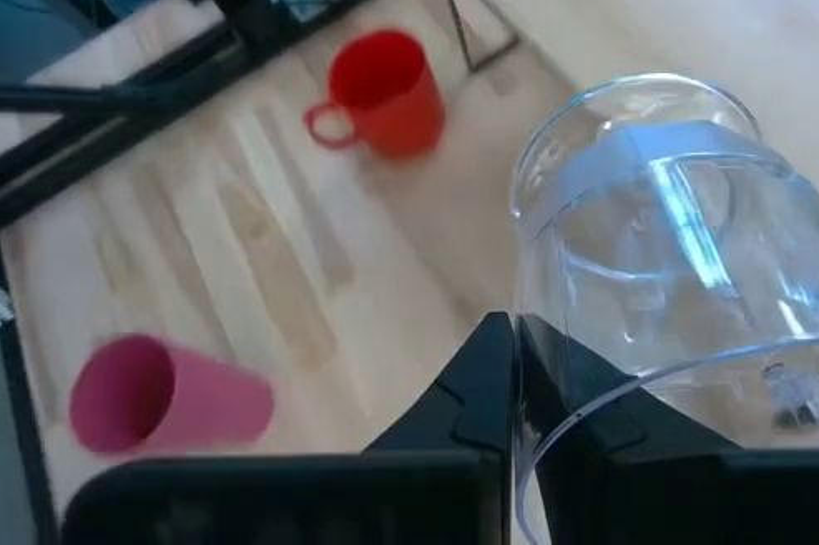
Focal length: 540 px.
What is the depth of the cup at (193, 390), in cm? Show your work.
Actual span ≈ 13.7 cm
Edges: (72, 396), (270, 387)
Apparent span = √((270 − 72)² + (396 − 387)²) = 198 px
Depth = focal length × actual span / apparent span = 540 × 13.7 / 198 = 37.4 cm
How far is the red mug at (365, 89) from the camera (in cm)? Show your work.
Actual span ≈ 10.0 cm
Edges: (350, 43), (388, 157)
Apparent span = √((388 − 350)² + (157 − 43)²) = 120 px
Depth = focal length × actual span / apparent span = 540 × 10.0 / 120 = 45.0 cm
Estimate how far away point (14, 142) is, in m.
0.594
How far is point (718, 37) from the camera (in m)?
0.327
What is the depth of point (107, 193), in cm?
56.4
